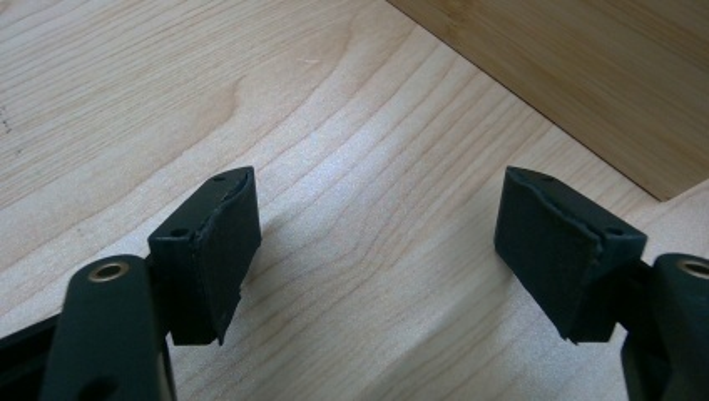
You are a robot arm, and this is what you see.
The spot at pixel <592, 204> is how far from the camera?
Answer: 71 mm
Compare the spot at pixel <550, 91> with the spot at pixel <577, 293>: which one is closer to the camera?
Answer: the spot at pixel <577, 293>
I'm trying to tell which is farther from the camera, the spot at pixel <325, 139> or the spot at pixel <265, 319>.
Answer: the spot at pixel <325, 139>
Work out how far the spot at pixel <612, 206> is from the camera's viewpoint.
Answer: 108 mm
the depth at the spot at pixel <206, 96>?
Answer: 125 mm
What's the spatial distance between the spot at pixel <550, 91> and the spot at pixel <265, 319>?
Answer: 110 mm
